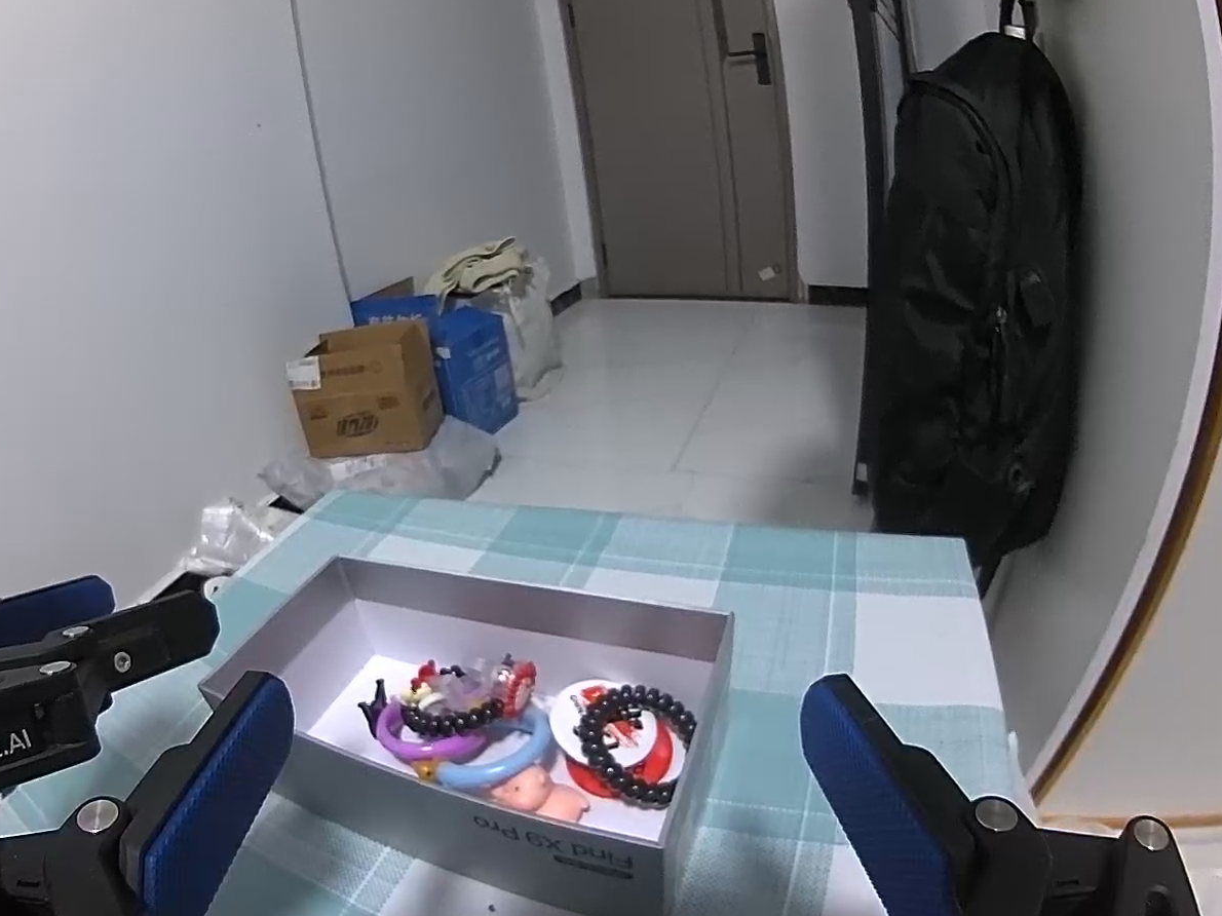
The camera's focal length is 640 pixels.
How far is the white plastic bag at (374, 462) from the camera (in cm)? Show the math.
True size ≈ 49.5 cm
Edges: (265, 468), (497, 456)
Size in pixels = √((497 − 265)² + (468 − 456)²) = 232 px
Depth = focal length × true size / size in pixels = 640 × 49.5 / 232 = 136.6 cm
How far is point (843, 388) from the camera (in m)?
1.550
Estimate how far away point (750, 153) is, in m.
2.065
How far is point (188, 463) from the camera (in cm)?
105.7
